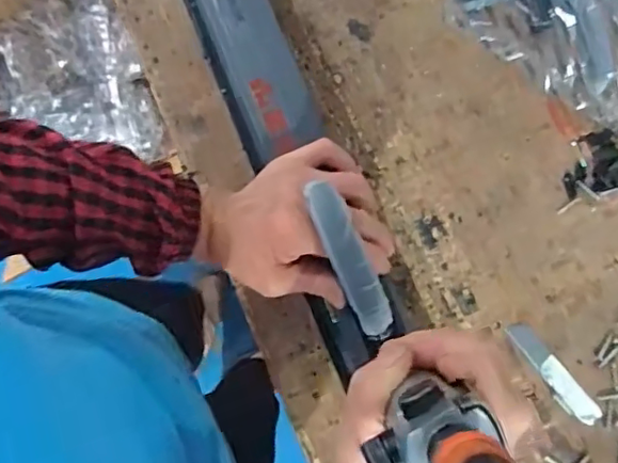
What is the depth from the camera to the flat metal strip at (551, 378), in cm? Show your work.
Edges: (510, 326), (595, 424)
Actual size across the view ≈ 11.3 cm
Size in pixels = √((595 - 510)² + (424 - 326)²) = 130 px
Focal length ≈ 610 px
Depth = focal length × actual size / size in pixels = 610 × 11.3 / 130 = 53.0 cm
